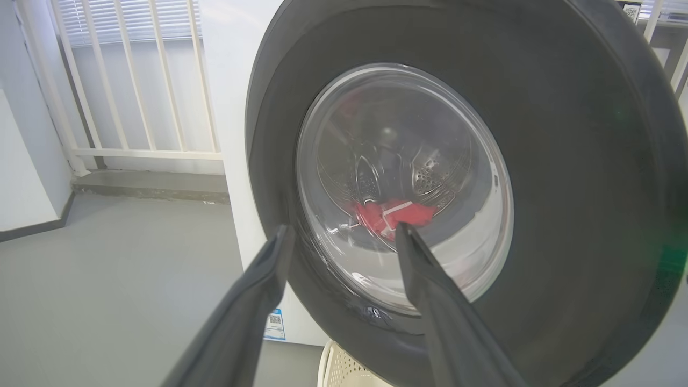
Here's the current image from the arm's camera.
[request] Give me the range from the camera to the point at <169, 320>.
A: 0.14 meters
B: 0.24 meters
C: 0.74 meters
D: 0.42 meters
[reply] C
[request] Let me know the depth of the point at <69, 61>.
A: 0.62 meters
B: 1.24 meters
C: 0.31 meters
D: 2.47 meters
[reply] B
[request] Can you see whether the point at <217, 64> or the point at <127, 287> is farther from the camera?
A: the point at <127, 287>
B: the point at <217, 64>
[reply] A
[request] Work out how far the point at <150, 52> is from the camera's viewpoint.
A: 1.21 meters
B: 2.49 meters
[reply] A
[request] Distance between the point at <69, 61> and the point at <217, 64> please
A: 5.65 meters
B: 1.56 meters
C: 2.40 meters
D: 3.68 meters
[reply] B
